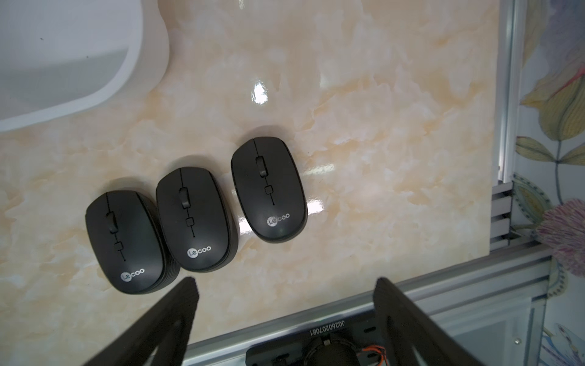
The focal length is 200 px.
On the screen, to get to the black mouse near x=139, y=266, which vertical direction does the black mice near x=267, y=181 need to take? Down
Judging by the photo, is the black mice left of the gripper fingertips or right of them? Left
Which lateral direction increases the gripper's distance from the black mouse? Right
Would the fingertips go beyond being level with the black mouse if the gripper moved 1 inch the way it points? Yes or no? No
